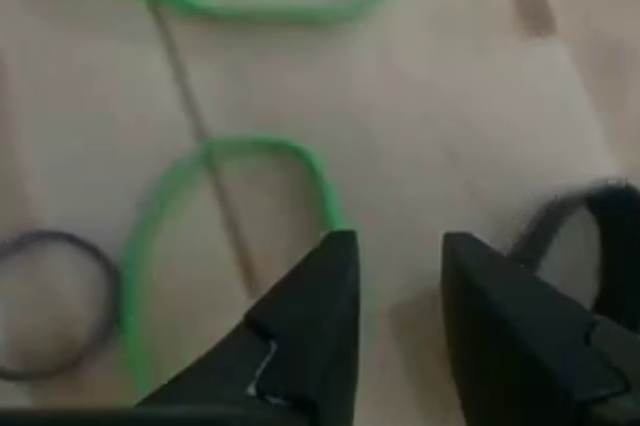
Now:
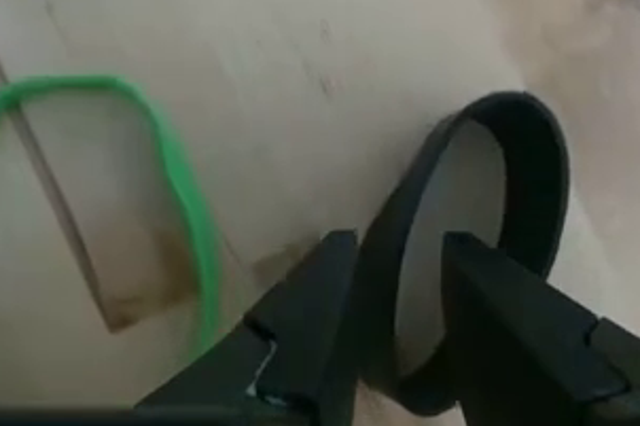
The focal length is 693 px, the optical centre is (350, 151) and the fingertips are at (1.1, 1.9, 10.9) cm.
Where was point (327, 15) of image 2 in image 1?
[462, 104]
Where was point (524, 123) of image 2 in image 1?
[628, 211]
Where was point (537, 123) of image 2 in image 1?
[636, 211]
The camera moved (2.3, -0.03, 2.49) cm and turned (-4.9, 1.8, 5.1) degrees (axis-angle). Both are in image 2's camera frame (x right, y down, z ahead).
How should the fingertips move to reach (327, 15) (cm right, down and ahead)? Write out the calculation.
Match in image 1: (462, 104)
Lens distortion: small
Corrected for the turn = (462, 104) rotated by (4.9, -1.8, -5.1) degrees = (434, 35)
Shift in x = 434 - 327 = 107 px
Pixels from centre = 434 - 350 = 84 px
Depth = (focal length × move right - pixels from centre × move ahead) / shift = (693 × 2.3 - 84 × 2.49) / 107 = (1593.9 - 209.16) / 107 = 1384.74 / 107 = 12.9 cm
Right of the camera = (x - centre x) × depth / focal length = (327 - 350) × 12.9 / 693 = -0.4 cm
Down from the camera = (y - centre y) × depth / focal length = (15 - 151) × 12.9 / 693 = -2.5 cm
From the fingertips = (right, down, depth) - fingertips = (-0.4, -2.5, 12.9) - (1.1, 1.9, 10.9) = (-1.5, -4.4, 2.0) cm
Between the fingers? no
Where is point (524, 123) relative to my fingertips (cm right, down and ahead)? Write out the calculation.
Match in image 1: (628, 211)
Lens distortion: small
Corrected for the turn = (628, 211) rotated by (4.9, -1.8, -5.1) degrees = (604, 128)
Shift in x = 604 - 524 = 80 px
Pixels from centre = 604 - 350 = 254 px
Depth = (focal length × move right - pixels from centre × move ahead) / shift = (693 × 2.3 - 254 × 2.49) / 80 = (1593.9 - 632.46) / 80 = 961.44 / 80 = 12.0 cm
Right of the camera = (x - centre x) × depth / focal length = (524 - 350) × 12.0 / 693 = 3.0 cm
Down from the camera = (y - centre y) × depth / focal length = (123 - 151) × 12.0 / 693 = -0.5 cm
From the fingertips = (right, down, depth) - fingertips = (3.0, -0.5, 12.0) - (1.1, 1.9, 10.9) = (1.9, -2.4, 1.1) cm
Between the fingers? no
